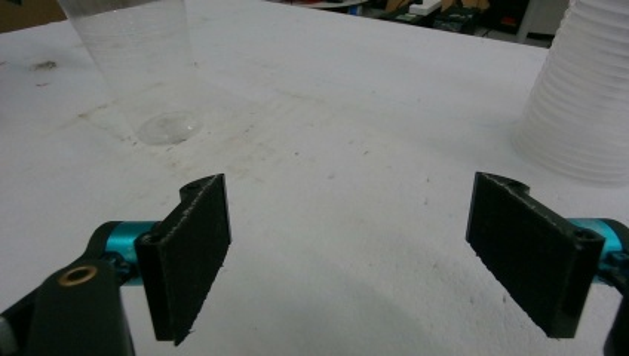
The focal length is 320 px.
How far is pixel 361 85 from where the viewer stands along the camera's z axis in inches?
11.03

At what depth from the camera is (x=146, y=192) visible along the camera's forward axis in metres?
0.18

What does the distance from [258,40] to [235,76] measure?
0.340 ft

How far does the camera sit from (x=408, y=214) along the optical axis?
0.542ft

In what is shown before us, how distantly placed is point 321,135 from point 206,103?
0.11m

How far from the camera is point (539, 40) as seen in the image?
151.1cm

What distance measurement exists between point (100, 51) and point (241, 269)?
14.5 cm

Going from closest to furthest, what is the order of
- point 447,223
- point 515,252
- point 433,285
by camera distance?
point 515,252
point 433,285
point 447,223

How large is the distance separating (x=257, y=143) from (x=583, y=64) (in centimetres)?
18.5

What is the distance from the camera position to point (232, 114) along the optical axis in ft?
0.81

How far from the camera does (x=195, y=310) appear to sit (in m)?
0.07

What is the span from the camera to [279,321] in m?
0.12

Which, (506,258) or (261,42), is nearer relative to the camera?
(506,258)

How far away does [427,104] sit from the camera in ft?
0.82

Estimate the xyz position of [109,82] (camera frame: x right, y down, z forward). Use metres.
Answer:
(-0.123, -0.057, 0.193)

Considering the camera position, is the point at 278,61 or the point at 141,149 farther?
the point at 278,61

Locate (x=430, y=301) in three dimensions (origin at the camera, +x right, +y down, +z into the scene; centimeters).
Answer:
(4.7, 5.0, 13.0)

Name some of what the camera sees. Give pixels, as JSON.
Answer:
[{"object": "clear cup", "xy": [141, 67]}]
